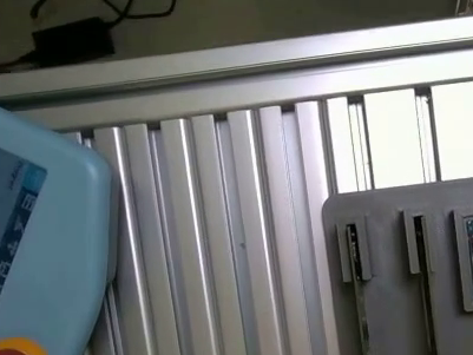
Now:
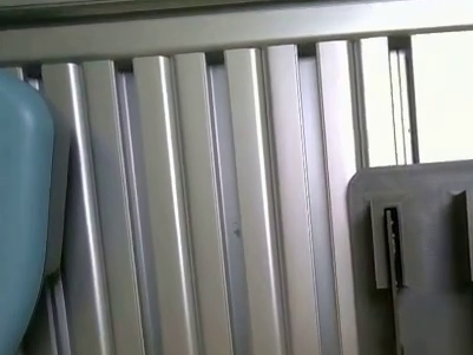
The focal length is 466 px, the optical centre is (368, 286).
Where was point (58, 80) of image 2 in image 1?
[106, 140]
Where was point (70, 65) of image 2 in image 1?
[114, 128]
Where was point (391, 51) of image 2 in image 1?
[350, 105]
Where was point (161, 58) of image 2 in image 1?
[181, 120]
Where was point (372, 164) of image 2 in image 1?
[340, 190]
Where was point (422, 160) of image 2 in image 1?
[376, 186]
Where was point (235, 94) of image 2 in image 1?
[236, 144]
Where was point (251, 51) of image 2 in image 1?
[247, 111]
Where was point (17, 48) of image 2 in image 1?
[75, 118]
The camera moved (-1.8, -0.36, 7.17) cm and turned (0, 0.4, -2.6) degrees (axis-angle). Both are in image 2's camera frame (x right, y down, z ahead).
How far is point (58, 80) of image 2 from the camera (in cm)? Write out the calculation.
Same point in image 1: (106, 140)
Lens distortion: small
Without the rotation = (106, 140) rotated by (0, -0.4, 2.6) degrees = (109, 128)
Disparity in x = 109 - 58 = 51 px
Pixels from centre = 109 - 368 = -259 px
Depth = (focal length * move right - pixels from centre * move ahead) / disparity = (466 * (-1.8) - (-259) * 7.17) / 51 = (-838.8 - (-1857.03)) / 51 = 1018.23 / 51 = 20.0 cm
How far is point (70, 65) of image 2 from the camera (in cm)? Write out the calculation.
Same point in image 1: (114, 128)
Lens distortion: small
Without the rotation = (114, 128) rotated by (0, -0.4, 2.6) degrees = (117, 116)
Disparity in y = 116 - 65 = 51 px
Pixels from centre = 116 - 286 = -170 px
Depth = (focal length * move down - pixels from centre * move ahead) / disparity = (466 * (-0.36) - (-170) * 7.17) / 51 = (-167.76 - (-1218.9)) / 51 = 1051.14 / 51 = 20.6 cm
